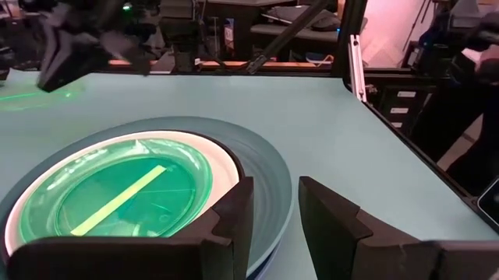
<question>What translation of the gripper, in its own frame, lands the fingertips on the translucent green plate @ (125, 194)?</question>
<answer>left: 13.0 centimetres / down: 7.2 centimetres / forward: 10.9 centimetres</answer>
